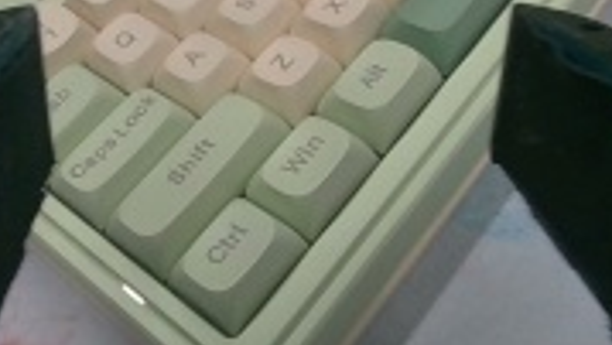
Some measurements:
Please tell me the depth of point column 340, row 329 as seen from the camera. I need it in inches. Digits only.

5.7

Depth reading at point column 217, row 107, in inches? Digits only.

6.2

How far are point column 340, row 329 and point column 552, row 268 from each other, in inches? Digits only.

1.8

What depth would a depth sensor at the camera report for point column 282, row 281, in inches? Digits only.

5.7

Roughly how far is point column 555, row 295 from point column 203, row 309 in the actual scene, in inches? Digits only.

2.7

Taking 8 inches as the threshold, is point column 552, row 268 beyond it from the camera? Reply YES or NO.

NO.

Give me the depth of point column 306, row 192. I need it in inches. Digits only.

5.6

